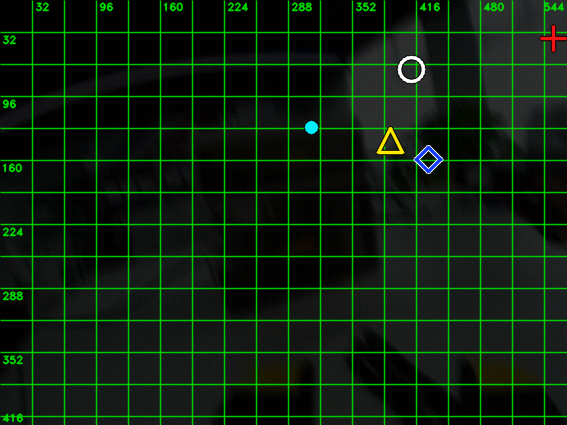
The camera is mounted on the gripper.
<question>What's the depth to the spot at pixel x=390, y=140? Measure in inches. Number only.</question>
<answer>139.9</answer>
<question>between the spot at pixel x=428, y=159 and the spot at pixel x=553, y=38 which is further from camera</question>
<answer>spot at pixel x=553, y=38</answer>
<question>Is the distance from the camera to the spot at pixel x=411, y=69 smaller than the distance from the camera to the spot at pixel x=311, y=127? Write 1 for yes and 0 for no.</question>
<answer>0</answer>
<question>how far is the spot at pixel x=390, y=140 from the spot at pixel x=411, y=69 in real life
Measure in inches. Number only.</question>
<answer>37.2</answer>
